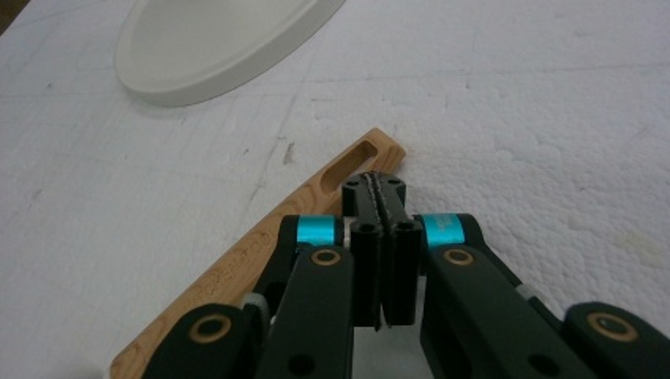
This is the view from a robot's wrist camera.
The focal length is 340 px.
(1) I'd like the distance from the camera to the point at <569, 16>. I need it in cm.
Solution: ~11.8 centimetres
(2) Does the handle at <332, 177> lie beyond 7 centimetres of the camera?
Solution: Yes
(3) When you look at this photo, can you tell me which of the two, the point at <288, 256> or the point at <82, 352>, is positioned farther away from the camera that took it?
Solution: The point at <82, 352>
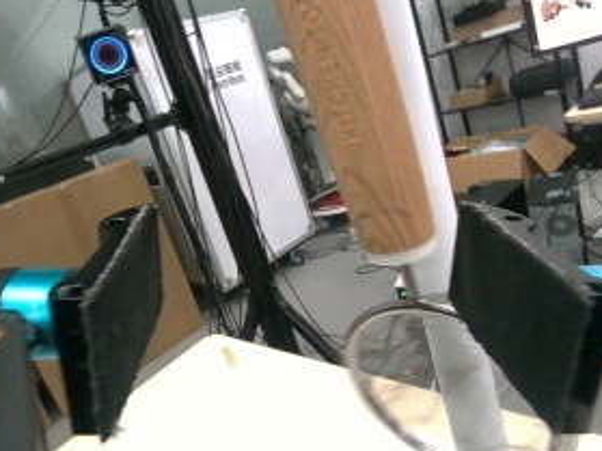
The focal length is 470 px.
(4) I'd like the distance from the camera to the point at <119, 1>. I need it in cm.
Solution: ~121.5 centimetres
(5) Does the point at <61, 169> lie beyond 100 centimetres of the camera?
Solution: Yes
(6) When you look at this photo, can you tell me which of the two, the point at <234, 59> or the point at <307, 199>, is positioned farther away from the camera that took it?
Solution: The point at <307, 199>
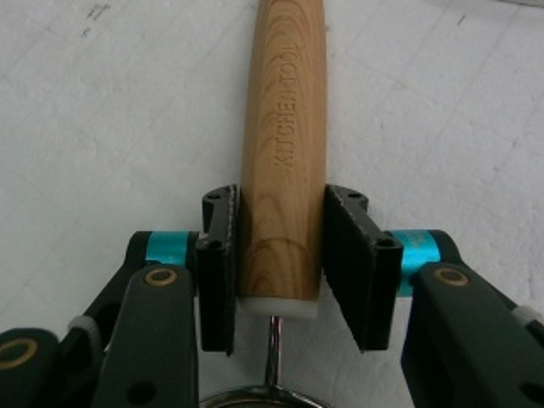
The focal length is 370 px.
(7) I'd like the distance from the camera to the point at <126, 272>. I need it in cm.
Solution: ~7.4 centimetres
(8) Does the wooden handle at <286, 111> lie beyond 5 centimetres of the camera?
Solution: Yes
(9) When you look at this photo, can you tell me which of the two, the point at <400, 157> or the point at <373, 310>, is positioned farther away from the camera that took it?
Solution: The point at <400, 157>
